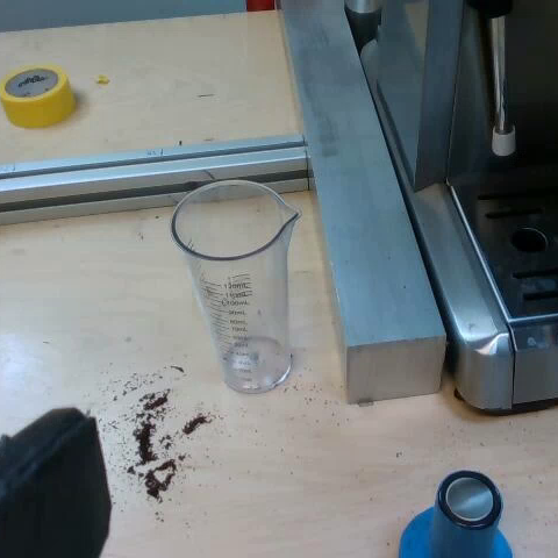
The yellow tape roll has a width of 5.7 cm.
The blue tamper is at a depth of 27.0 cm.
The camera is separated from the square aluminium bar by 40.8 cm.
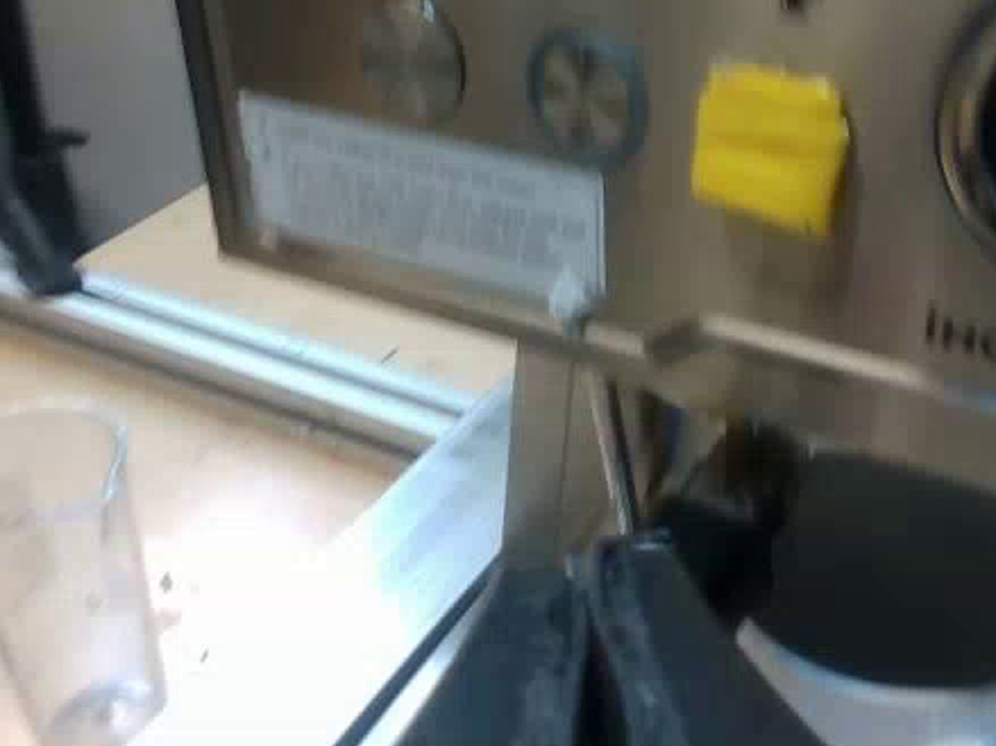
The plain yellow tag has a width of 2.1 cm.
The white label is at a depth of 22.6 cm.
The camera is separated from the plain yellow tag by 19.1 cm.
